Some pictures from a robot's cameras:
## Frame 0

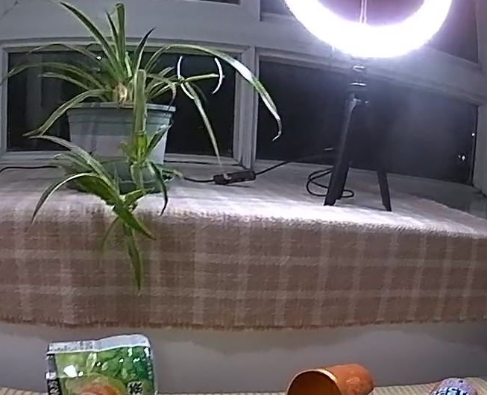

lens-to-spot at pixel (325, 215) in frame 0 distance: 536 millimetres
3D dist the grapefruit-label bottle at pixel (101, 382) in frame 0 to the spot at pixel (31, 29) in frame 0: 1015 millimetres
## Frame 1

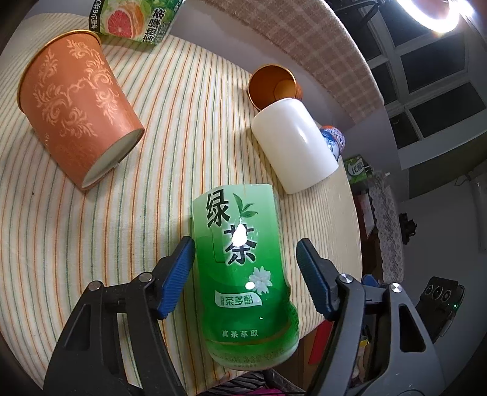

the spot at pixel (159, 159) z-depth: 135 millimetres
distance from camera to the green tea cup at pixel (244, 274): 93 millimetres
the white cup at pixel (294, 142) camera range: 179 millimetres
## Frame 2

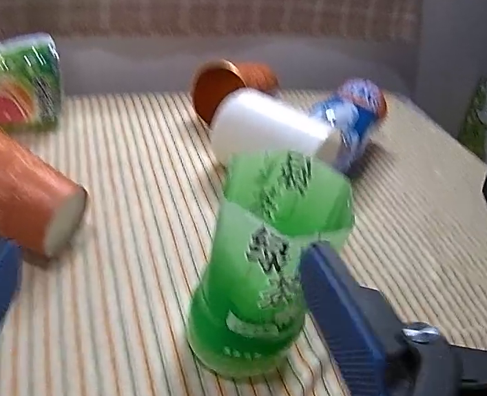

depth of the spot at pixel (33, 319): 224 millimetres
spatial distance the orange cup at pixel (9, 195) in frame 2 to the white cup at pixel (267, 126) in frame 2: 198 millimetres
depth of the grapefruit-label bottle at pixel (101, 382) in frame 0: 354 millimetres
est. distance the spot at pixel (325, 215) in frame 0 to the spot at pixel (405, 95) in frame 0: 1029 millimetres
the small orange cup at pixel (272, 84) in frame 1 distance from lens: 235 millimetres
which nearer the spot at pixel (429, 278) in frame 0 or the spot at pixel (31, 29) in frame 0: the spot at pixel (429, 278) in frame 0
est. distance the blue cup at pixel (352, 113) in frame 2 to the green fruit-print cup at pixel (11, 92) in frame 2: 311 millimetres
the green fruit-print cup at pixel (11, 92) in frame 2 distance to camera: 322 millimetres
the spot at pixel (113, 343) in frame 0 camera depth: 384 millimetres
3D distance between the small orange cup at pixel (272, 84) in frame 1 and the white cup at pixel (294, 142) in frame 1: 120 millimetres
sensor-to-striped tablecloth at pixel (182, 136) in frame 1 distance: 154 millimetres
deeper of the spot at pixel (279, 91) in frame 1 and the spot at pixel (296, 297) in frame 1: the spot at pixel (279, 91) in frame 1
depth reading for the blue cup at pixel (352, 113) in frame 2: 384 millimetres
